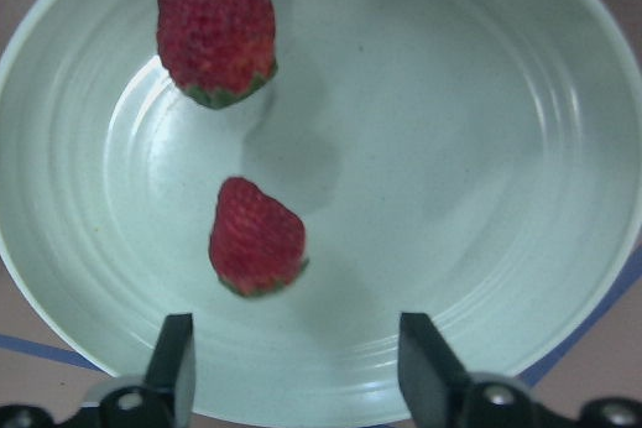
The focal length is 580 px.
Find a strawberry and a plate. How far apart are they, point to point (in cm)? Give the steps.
Strawberry: pixel (214, 37), depth ≈ 13.9 cm
Plate: pixel (445, 121), depth ≈ 17.3 cm
Offset across the image ≈ 6.9 cm
Depth offset = 17.3 - 13.9 = 3.4 cm
Straight-line distance = √(offset across the image² + depth offset²) = √(6.9² + 3.4²) = 7.7 cm
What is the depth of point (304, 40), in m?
0.162
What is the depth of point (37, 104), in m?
0.166
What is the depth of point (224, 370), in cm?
23.5
